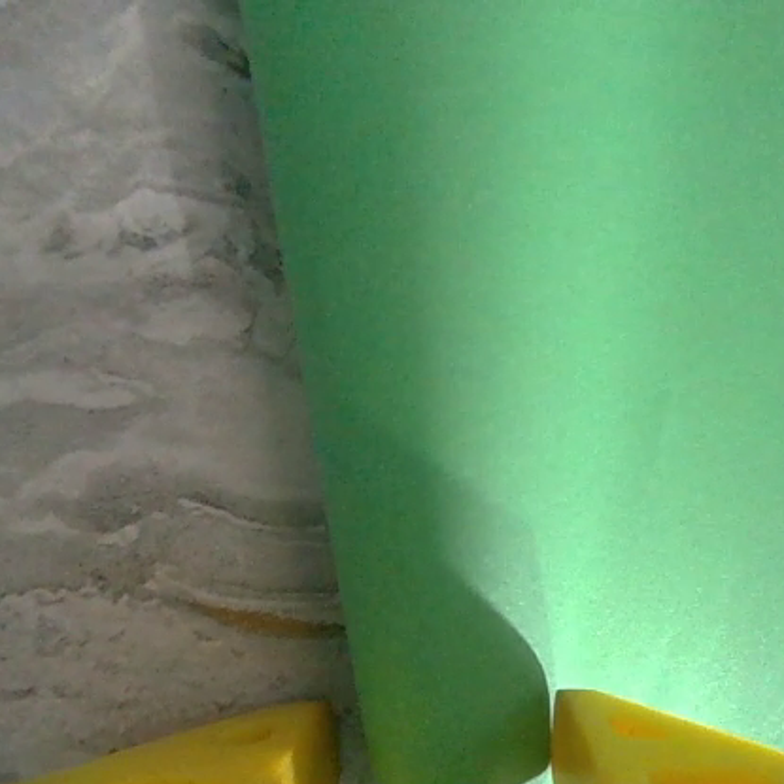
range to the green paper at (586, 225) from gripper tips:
0.064 m
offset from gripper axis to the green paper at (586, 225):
right: 0.017 m and up: 0.059 m
